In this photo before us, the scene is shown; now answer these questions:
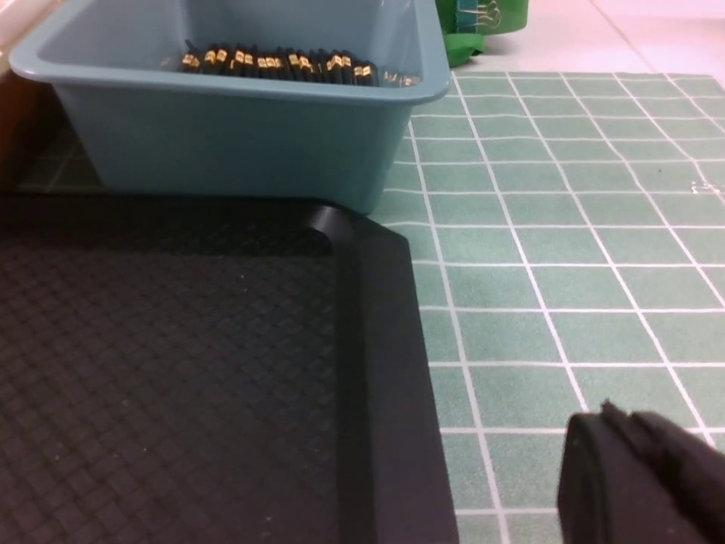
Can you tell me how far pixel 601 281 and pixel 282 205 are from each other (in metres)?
0.184

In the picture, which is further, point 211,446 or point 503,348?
point 503,348

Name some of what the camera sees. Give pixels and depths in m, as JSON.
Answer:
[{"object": "black tray", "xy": [93, 363], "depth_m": 0.306}]

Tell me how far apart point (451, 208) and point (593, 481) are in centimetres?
35.1

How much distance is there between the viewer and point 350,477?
0.857ft

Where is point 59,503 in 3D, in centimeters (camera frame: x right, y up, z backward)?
(-11.0, -8.4, -24.9)

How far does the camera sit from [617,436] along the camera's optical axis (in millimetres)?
99

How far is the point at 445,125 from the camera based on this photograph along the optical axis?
53.3cm

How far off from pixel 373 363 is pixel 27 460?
13.8cm

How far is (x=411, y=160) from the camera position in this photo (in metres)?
0.484

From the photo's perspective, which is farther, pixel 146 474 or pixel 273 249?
pixel 273 249

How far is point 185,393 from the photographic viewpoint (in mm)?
294

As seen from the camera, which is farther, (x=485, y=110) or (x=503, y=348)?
(x=485, y=110)

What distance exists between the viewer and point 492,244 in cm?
40.1

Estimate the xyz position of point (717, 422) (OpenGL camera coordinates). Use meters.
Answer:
(0.154, -0.065, -0.297)

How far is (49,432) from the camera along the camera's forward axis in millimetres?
274

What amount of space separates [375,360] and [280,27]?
419mm

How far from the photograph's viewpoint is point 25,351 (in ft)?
1.020
